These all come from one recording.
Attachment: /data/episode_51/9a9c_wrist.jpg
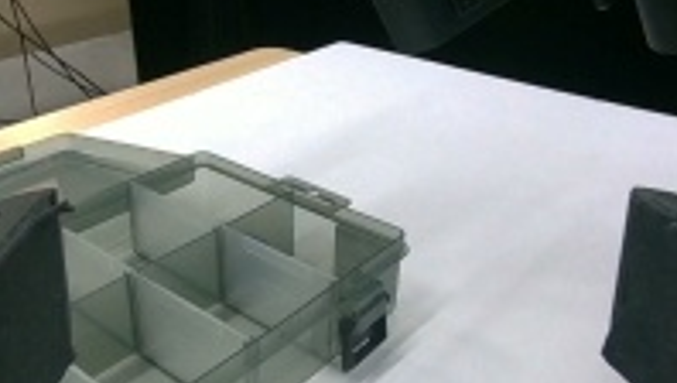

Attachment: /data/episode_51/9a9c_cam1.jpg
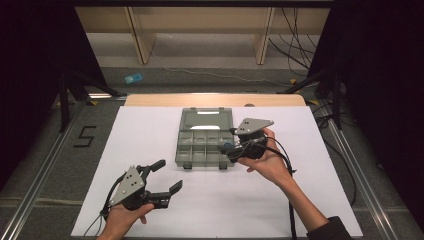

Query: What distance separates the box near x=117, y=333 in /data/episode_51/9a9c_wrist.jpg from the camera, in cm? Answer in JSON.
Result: {"estimate_cm": 29.2}
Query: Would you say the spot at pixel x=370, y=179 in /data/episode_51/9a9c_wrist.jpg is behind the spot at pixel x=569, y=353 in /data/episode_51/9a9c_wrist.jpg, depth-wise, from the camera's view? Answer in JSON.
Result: {"estimate": true}
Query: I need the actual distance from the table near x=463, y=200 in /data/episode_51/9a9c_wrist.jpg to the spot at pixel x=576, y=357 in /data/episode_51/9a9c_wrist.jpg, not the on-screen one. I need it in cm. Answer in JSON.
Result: {"estimate_cm": 14.5}
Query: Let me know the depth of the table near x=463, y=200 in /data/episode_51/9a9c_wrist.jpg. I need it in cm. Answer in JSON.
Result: {"estimate_cm": 44.7}
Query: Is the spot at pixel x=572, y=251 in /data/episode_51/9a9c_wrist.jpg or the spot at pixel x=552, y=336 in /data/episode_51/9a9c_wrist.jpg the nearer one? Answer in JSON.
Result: {"estimate": "spot at pixel x=552, y=336 in /data/episode_51/9a9c_wrist.jpg"}
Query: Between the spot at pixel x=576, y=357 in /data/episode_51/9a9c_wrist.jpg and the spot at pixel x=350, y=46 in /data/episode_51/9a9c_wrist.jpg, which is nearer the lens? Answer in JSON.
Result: {"estimate": "spot at pixel x=576, y=357 in /data/episode_51/9a9c_wrist.jpg"}
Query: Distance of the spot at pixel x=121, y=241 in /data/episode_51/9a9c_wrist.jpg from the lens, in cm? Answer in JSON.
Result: {"estimate_cm": 36.2}
